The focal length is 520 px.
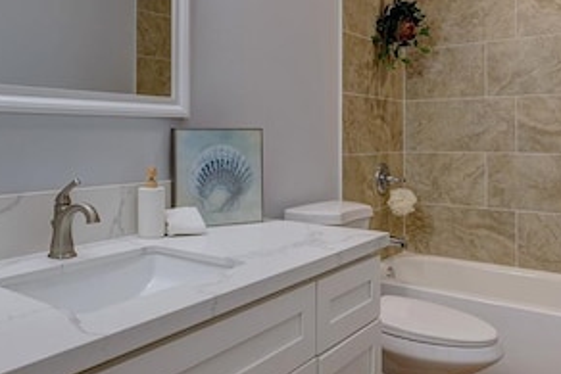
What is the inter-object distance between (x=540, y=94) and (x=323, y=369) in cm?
217

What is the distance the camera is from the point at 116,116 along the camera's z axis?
4.68ft

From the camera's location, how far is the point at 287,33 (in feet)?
7.08

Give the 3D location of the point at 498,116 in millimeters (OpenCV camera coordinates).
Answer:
(1158, -409, 3050)

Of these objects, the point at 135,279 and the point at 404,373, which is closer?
the point at 135,279

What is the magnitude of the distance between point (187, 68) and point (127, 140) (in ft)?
1.06

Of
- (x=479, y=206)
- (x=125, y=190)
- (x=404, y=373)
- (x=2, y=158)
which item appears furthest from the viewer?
(x=479, y=206)

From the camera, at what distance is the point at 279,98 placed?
2.14 meters

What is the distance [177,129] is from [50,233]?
546 mm

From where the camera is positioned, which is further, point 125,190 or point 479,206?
point 479,206

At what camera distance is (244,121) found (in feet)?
6.38

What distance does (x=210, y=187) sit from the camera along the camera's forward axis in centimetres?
171

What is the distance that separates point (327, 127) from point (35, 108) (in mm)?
1536

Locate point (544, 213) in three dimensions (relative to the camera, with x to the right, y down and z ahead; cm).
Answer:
(133, 11, 298)

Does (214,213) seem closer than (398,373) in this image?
Yes

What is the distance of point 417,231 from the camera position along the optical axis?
334 centimetres

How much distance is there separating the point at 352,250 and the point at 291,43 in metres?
1.06

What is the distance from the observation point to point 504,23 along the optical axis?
9.76 ft

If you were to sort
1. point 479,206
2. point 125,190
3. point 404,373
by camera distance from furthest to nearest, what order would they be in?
point 479,206, point 404,373, point 125,190

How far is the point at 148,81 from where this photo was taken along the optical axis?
1515 mm

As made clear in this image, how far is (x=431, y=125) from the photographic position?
10.7ft

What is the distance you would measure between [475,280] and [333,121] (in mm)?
1241

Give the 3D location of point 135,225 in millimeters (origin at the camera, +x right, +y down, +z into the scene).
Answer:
(-432, 109, 1505)
